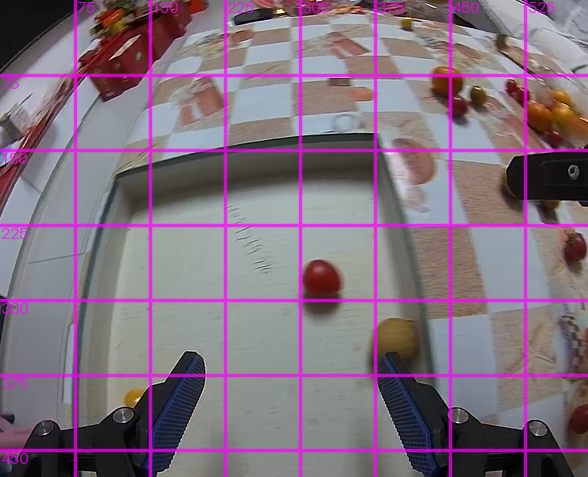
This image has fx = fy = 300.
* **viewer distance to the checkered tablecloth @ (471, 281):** 17 centimetres
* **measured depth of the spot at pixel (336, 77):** 30 centimetres
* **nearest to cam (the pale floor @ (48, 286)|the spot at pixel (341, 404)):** the spot at pixel (341, 404)
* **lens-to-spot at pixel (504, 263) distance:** 18 centimetres
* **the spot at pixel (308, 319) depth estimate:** 17 centimetres
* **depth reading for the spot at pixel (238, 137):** 27 centimetres
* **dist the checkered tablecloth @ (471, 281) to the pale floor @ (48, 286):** 137 centimetres
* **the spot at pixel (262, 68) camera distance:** 33 centimetres
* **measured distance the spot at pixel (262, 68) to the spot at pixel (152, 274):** 28 centimetres
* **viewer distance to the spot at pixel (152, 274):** 20 centimetres
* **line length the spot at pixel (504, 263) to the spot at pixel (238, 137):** 25 centimetres
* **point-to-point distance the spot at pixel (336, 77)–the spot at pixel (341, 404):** 32 centimetres
